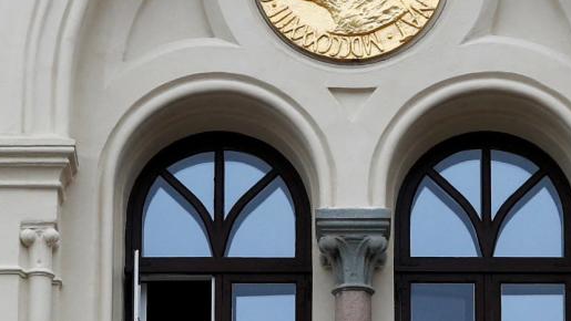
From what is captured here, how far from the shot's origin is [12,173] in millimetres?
26587

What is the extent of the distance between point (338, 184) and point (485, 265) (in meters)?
1.25

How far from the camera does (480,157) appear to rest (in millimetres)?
27738

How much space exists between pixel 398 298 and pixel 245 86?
187 cm

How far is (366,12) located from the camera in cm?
2741

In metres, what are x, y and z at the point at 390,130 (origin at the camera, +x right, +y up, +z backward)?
(0.75, 0.22, -27.12)

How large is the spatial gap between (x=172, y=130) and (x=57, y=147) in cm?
132

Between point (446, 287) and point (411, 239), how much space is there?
43cm

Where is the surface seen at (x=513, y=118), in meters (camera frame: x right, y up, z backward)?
(1.66, 0.30, -27.56)

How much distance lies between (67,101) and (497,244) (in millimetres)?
3283

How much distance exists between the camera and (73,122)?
88.8 feet

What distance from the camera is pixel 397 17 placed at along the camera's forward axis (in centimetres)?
2738

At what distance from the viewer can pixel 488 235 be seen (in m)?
27.4

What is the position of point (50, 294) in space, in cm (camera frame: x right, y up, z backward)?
(-163, -94, -2648)

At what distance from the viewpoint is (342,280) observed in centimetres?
2683

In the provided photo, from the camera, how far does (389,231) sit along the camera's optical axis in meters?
27.0

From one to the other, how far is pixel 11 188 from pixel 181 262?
149cm

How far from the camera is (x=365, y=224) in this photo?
26823mm
